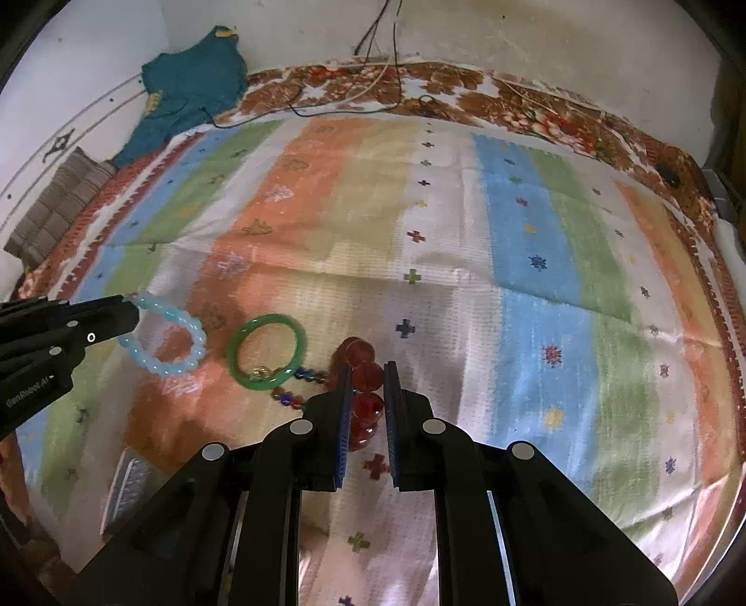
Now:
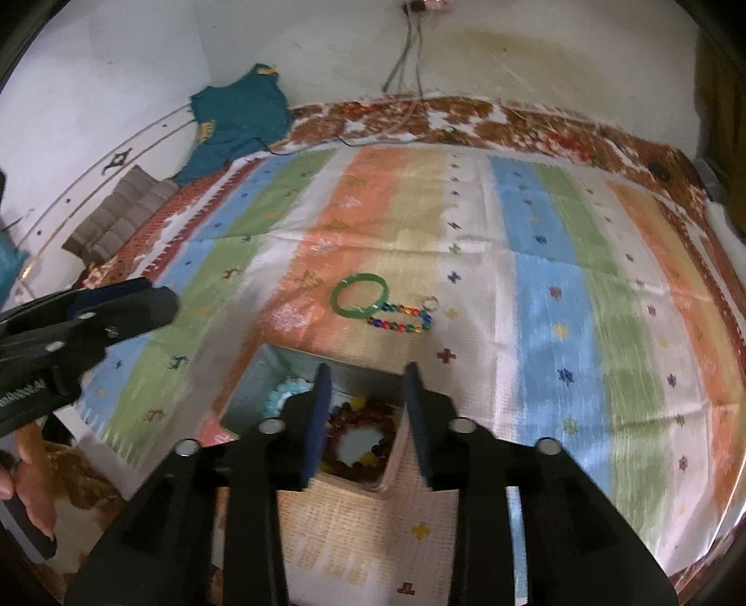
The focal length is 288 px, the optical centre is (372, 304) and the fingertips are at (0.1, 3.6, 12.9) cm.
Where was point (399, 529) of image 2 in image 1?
out of view
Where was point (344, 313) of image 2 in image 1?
[245, 378]
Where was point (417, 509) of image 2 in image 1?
out of view
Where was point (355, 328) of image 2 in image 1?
[256, 403]
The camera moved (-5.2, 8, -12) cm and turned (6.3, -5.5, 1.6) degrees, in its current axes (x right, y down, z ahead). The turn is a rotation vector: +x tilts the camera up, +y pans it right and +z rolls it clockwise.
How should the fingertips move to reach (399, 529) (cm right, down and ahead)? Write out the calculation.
Match in image 1: out of view, so can't triangulate
Depth by eye ≈ 17.8 cm
Right of the camera ≈ 2.2 cm
Down from the camera ≈ 18.1 cm
From the fingertips = (right, down, depth) - fingertips = (2.2, 18.1, 17.8) - (0.1, 3.6, 12.9) = (2.1, 14.5, 4.9) cm
If I closed now, would that point be between the fingertips? no
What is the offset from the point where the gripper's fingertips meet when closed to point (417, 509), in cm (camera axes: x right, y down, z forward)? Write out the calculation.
Match in image 1: out of view, so can't triangulate
Depth by eye ≈ 18.9 cm
Right of the camera ≈ 3.7 cm
Down from the camera ≈ 16.8 cm
From the fingertips = (right, down, depth) - fingertips = (3.7, 16.8, 18.9) - (0.1, 3.6, 12.9) = (3.6, 13.2, 6.0) cm
If I closed now, would that point be between the fingertips? no
